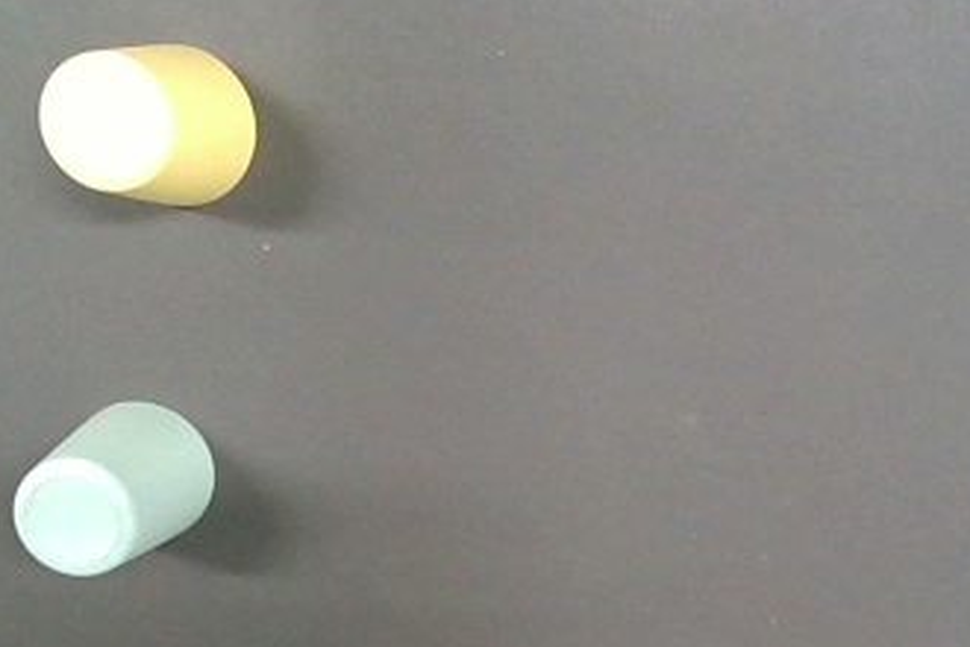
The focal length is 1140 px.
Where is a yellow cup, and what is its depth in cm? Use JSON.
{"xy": [145, 122], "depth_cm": 46.9}
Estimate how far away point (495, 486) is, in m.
0.600
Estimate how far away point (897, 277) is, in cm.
57.3
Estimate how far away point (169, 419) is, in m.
0.584
